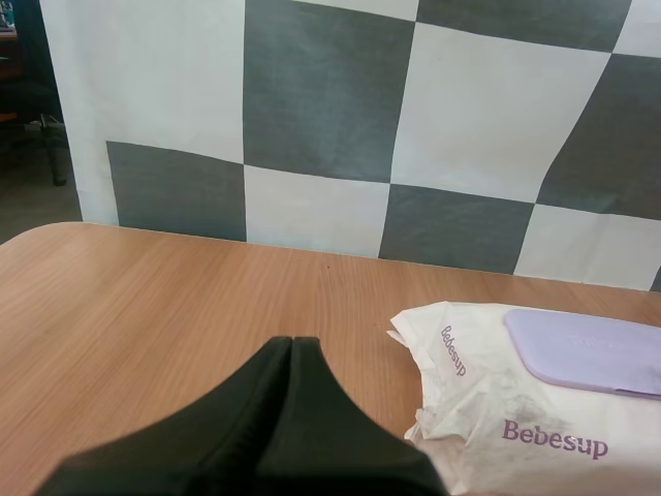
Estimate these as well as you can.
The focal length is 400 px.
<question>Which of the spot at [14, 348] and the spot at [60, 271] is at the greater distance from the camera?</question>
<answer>the spot at [60, 271]</answer>
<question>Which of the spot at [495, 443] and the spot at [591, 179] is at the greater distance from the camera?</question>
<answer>the spot at [591, 179]</answer>
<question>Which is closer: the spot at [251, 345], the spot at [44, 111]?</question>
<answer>the spot at [251, 345]</answer>
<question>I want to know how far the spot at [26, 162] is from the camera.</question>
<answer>approximately 232 centimeters</answer>
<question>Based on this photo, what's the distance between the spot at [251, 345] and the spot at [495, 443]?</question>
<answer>approximately 19 centimeters</answer>
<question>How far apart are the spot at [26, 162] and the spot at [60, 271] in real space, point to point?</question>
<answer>approximately 254 centimeters</answer>
